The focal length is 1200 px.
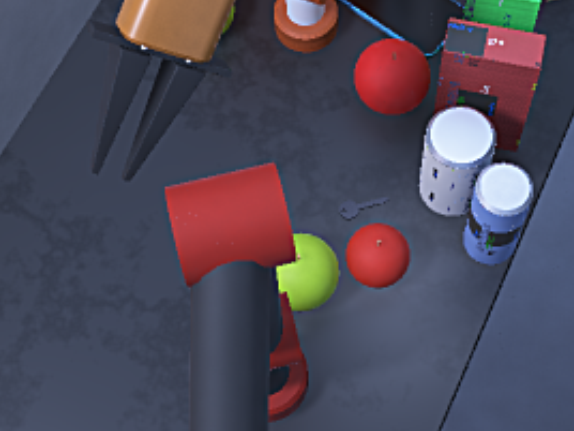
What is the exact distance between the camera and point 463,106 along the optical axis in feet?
3.687

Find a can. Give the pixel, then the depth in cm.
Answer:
(455, 157), 110.0 cm

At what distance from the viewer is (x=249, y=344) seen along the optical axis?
694 millimetres

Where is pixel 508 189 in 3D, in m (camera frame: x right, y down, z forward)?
(0.200, -0.023, 1.072)

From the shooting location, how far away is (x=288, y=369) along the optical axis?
110.0cm

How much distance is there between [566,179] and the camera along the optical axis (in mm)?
2245

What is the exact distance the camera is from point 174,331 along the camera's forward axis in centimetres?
117.6

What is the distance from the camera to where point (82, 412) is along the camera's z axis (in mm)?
1150

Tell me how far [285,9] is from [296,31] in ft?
0.096

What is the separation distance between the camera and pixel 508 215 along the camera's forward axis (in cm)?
106.6

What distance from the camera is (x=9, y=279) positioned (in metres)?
1.205

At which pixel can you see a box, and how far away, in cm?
(491,73), 110.0 cm

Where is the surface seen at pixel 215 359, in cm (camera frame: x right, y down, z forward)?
(-4.1, 8.2, 69.2)
